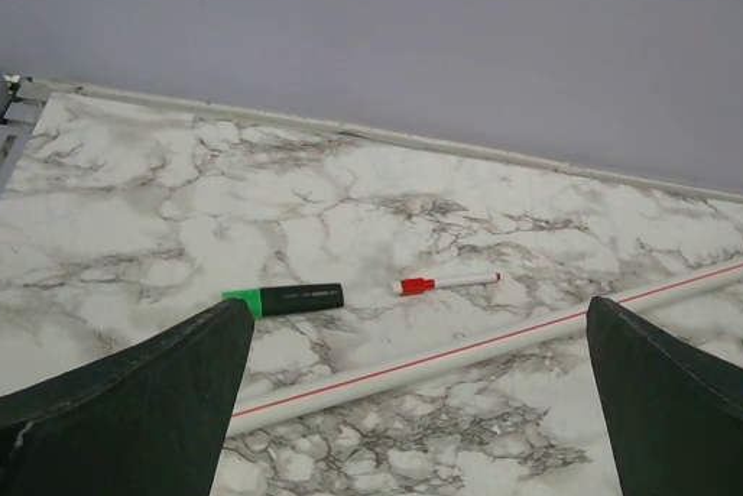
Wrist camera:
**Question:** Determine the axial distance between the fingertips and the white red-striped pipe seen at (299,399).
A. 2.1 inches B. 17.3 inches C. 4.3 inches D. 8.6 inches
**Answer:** C.

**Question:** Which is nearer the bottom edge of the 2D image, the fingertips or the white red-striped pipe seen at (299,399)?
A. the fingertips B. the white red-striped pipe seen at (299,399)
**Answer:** B.

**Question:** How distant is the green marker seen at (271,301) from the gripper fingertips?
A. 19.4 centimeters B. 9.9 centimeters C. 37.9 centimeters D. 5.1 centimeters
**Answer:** C.

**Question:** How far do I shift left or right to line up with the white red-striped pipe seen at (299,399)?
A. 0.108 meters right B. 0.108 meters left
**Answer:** B.

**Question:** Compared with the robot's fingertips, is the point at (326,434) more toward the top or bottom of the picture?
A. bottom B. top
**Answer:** A.

